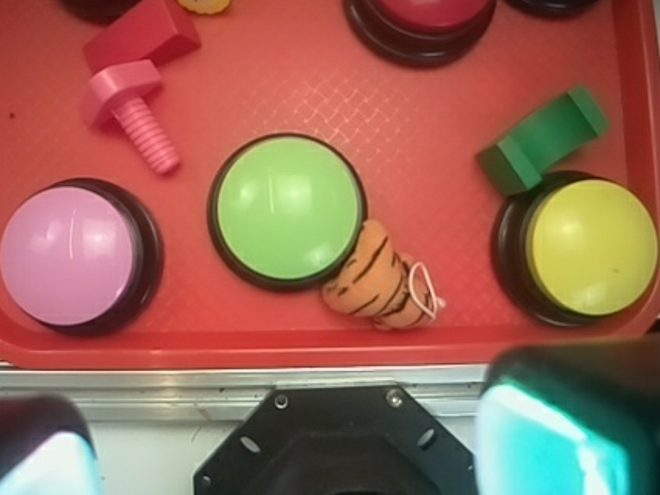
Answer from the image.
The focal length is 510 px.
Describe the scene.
A red tray holds several round, colourful push buttons with black bases. Among them are a pink toy bolt, a reddish block, a green block with a curved cut-out and a small orange striped plush item with a white loop. Dark gripper parts show along the bottom edge.
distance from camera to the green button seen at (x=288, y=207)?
10.1 inches
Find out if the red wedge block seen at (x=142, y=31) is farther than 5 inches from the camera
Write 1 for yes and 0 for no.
1
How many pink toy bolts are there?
Just one
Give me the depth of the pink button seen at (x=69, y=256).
9.8 inches
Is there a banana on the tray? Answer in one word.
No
